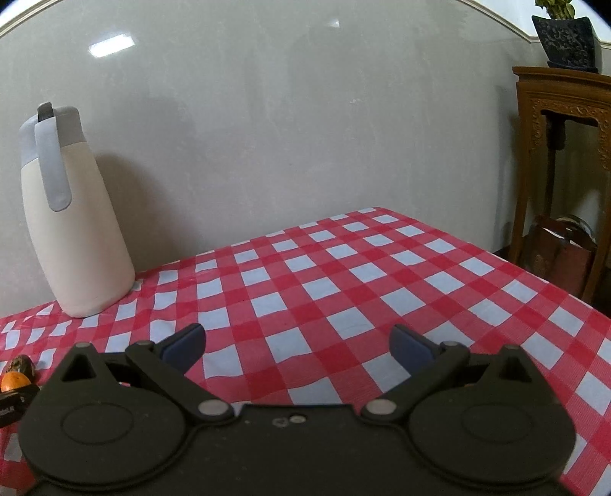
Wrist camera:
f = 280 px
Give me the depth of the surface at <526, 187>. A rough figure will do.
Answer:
Close to 56 cm.
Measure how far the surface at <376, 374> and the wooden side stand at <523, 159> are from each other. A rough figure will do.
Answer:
I'd say 74 cm.
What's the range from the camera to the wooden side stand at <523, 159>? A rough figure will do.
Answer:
Depth: 55 cm.
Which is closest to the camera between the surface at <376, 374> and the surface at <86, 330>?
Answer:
That would be the surface at <376, 374>.
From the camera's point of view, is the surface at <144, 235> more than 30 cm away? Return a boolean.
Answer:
True
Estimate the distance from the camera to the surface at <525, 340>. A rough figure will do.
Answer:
I'd estimate 16 cm.
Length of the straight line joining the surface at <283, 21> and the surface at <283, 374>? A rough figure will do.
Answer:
Roughly 51 cm in a straight line.
